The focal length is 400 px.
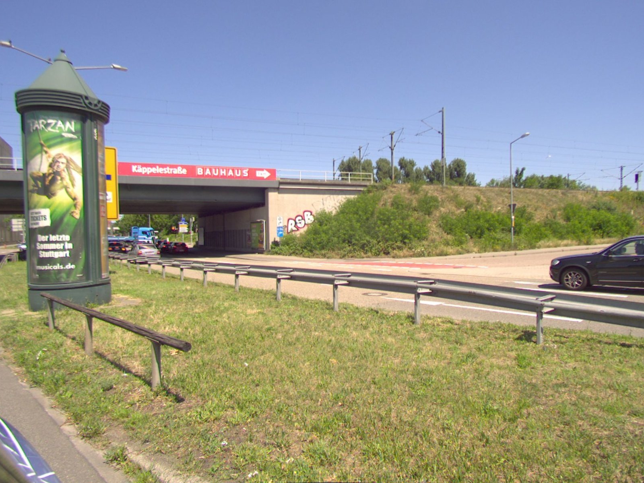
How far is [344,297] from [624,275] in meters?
7.93

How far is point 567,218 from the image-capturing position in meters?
42.6

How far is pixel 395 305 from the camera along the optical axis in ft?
31.8

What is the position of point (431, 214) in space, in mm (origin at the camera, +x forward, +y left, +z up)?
(36431, -10045, 2405)

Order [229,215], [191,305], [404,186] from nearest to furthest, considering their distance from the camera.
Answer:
[191,305] → [404,186] → [229,215]

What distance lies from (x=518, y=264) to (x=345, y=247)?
12705 mm

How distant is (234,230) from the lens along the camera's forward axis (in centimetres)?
4680

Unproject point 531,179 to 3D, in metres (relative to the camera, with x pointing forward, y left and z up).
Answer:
(62.03, -32.88, 9.41)

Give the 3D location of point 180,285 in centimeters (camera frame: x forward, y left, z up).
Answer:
(1299, 452, -139)

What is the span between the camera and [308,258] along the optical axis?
32.6 meters

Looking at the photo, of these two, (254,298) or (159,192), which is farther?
(159,192)

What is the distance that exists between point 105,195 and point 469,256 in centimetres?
2516

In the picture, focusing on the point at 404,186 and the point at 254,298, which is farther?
the point at 404,186

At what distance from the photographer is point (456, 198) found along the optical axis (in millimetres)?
39289

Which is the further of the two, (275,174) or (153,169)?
(275,174)

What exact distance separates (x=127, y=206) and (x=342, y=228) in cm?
2215

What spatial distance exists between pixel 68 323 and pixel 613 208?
53.1 meters

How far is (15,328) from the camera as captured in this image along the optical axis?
659 cm

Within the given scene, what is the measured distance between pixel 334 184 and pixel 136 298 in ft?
101

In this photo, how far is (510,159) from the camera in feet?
103

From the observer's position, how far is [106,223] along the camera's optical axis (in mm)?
9173

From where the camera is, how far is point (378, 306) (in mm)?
9630

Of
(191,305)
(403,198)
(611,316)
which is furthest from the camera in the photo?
(403,198)
